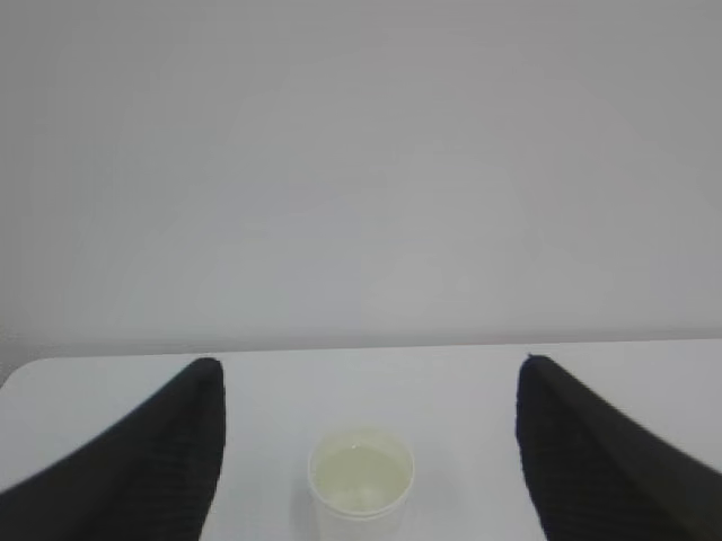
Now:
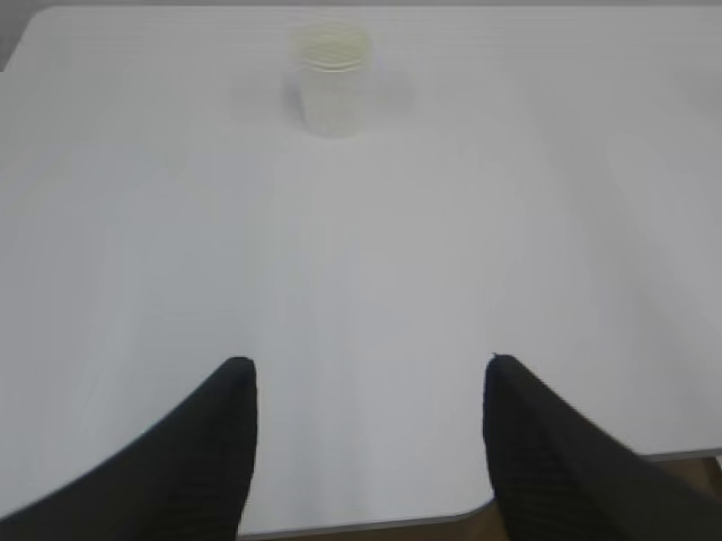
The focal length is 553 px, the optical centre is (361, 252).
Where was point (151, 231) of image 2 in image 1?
out of view
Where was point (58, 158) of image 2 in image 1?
out of view
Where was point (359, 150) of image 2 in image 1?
out of view
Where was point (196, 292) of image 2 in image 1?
out of view
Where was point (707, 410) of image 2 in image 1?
out of view
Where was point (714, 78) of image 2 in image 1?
out of view
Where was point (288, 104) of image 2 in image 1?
[294, 521]
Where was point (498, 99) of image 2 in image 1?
hidden
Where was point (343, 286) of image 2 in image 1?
out of view
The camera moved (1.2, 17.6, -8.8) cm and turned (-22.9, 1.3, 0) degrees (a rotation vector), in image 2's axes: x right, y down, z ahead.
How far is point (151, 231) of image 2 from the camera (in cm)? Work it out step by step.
In image 1: out of view, so can't triangulate
Depth by eye ≈ 45.9 cm
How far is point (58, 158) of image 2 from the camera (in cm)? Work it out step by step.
In image 1: out of view, so can't triangulate
Depth by eye ≈ 50.8 cm
